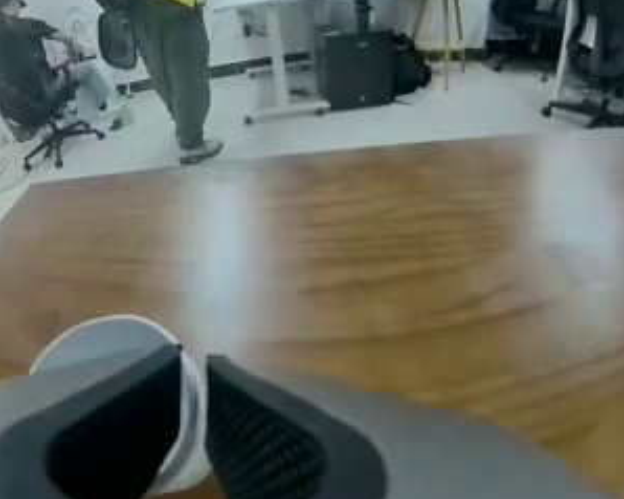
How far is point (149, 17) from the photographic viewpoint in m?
0.996

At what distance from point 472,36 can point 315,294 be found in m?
3.187

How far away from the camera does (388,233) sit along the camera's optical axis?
11.63 inches

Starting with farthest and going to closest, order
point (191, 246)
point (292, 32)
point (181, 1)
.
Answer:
1. point (292, 32)
2. point (181, 1)
3. point (191, 246)

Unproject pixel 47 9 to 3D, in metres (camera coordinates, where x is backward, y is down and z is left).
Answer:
(-1.621, -2.156, 2.243)

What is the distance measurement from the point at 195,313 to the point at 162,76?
1.497m

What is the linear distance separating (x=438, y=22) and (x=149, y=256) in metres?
2.872

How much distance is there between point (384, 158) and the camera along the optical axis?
37.2 centimetres

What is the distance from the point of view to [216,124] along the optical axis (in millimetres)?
1927

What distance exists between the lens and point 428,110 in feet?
6.389

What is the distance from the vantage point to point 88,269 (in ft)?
0.851

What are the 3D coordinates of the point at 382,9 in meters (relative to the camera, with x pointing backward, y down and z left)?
(-1.884, -1.585, -0.599)

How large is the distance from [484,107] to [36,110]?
2904 millimetres

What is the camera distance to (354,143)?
171.4 centimetres

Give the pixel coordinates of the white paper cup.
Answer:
[86,349]

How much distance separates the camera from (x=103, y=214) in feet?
1.025

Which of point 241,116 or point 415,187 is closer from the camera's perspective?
point 415,187

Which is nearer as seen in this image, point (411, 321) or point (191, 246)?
point (411, 321)
